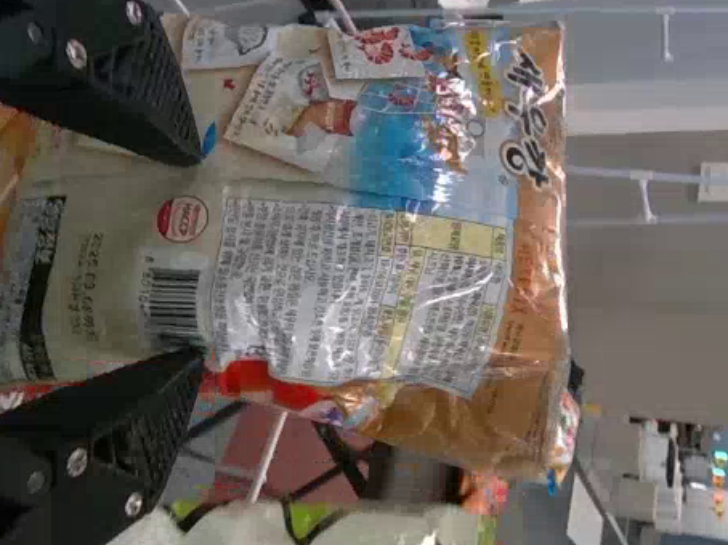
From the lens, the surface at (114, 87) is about 14 centimetres away.
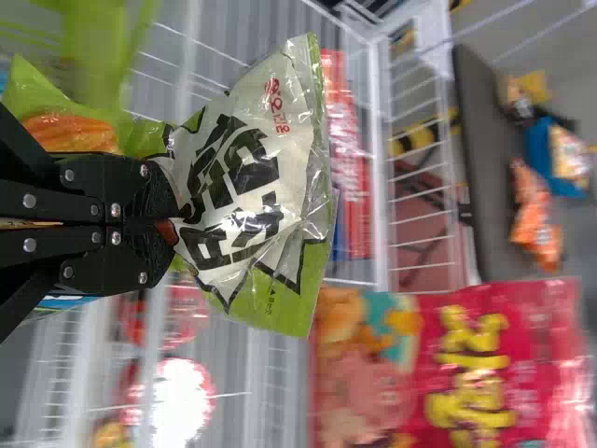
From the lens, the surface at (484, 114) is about 118 centimetres away.
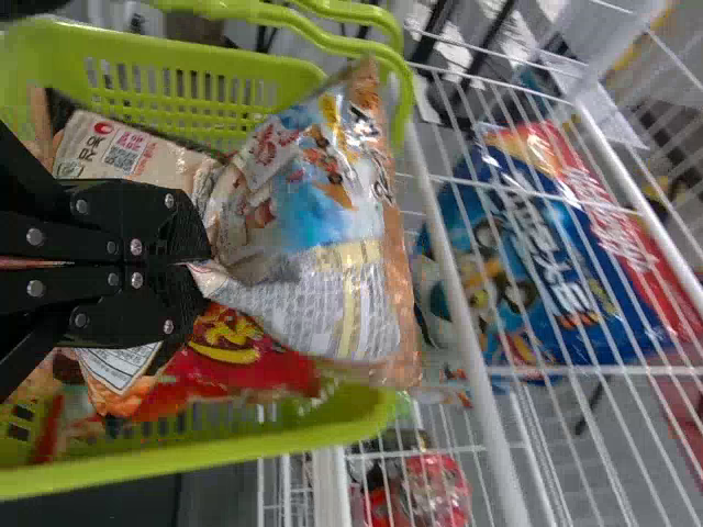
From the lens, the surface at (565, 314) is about 40 centimetres away.
